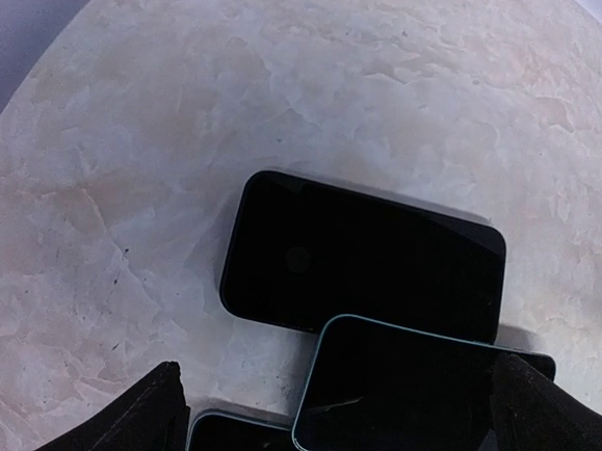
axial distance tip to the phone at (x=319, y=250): 0.081 meters.
